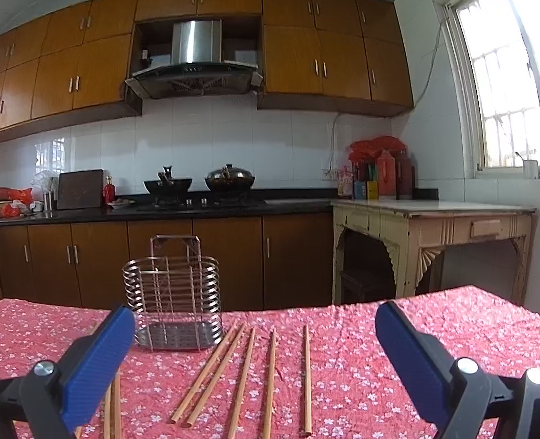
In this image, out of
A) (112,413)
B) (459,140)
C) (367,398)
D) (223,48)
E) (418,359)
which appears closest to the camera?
(418,359)

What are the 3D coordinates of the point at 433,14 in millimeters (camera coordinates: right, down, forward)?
(1107, -1369, 1339)

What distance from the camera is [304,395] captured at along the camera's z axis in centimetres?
29.3

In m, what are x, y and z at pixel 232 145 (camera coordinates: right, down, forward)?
(-0.265, -0.527, 2.021)

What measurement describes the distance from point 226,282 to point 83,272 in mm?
852

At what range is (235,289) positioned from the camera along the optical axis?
1.55 meters

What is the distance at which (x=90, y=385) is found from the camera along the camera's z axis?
66 millimetres

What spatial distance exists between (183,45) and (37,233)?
4.971ft

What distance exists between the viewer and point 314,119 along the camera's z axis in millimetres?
2088

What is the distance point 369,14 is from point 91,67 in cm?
203.3

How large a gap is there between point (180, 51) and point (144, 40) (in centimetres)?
44.2

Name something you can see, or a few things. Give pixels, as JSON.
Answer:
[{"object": "silver wire utensil holder", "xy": [172, 303]}]

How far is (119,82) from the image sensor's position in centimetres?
152.4

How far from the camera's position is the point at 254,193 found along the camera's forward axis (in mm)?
2069

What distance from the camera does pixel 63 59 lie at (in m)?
1.43

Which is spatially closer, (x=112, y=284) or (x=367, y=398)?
(x=367, y=398)

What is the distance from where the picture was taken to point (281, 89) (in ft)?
5.47

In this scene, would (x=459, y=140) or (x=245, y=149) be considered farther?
(x=245, y=149)
